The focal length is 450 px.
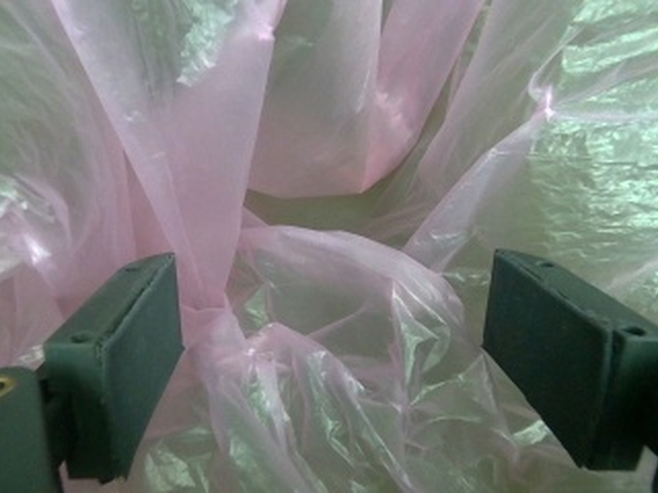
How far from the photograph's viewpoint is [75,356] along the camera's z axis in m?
0.061

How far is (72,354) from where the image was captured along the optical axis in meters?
0.061

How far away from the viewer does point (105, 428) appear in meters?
0.064

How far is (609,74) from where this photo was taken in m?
0.095

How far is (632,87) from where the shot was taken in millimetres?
94

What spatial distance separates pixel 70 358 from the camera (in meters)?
0.061

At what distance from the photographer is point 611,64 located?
0.095m
